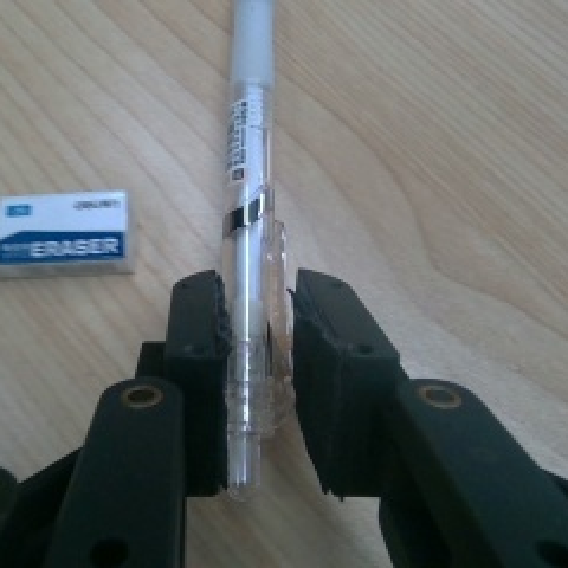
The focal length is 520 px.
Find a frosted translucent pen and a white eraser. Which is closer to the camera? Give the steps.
Frosted translucent pen: pixel (249, 226), depth ≈ 10.0 cm
White eraser: pixel (60, 233), depth ≈ 12.0 cm
Depths: 10.0 < 12.0
Closer to the camera: frosted translucent pen
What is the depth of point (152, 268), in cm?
12.8
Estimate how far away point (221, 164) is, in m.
0.137
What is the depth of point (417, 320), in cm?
12.1
